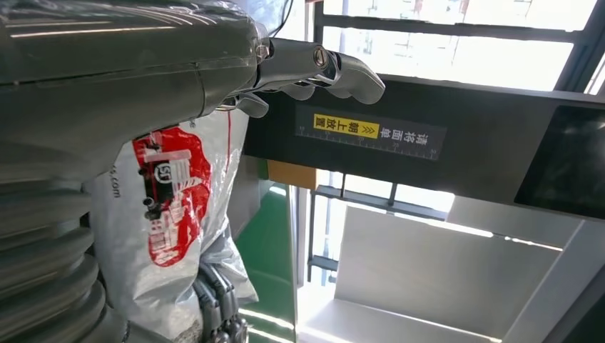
Say the depth of the point at <381, 301>.
218 centimeters

In three-dimensional space, how far apart are the point at <322, 205> and the point at <354, 295>?
71 centimeters

What distance is the point at <546, 101> from the camera at?
28 centimeters

The point at <439, 325> or the point at <563, 283>, farther from camera?
the point at <439, 325>

Can you tell me which is farther away, the point at <354, 295> or the point at <464, 216>?
the point at <354, 295>

Based on this photo, what's the distance between the point at <464, 216> and the point at <439, 325>?
85 centimeters

Can you tell how far the point at <322, 205> is from the camera?
205 centimeters

